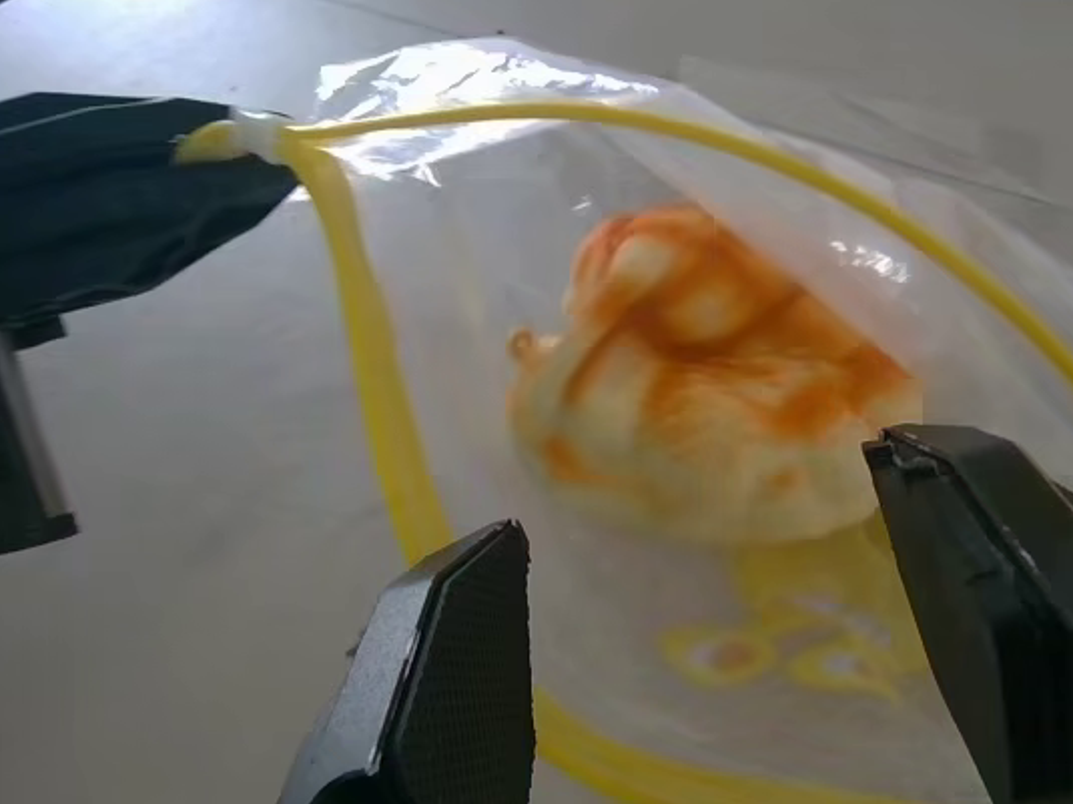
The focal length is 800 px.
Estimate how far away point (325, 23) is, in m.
0.429
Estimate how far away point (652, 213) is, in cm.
18.1
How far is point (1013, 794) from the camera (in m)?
0.066
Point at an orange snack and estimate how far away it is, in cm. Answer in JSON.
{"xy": [702, 404], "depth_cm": 17.5}
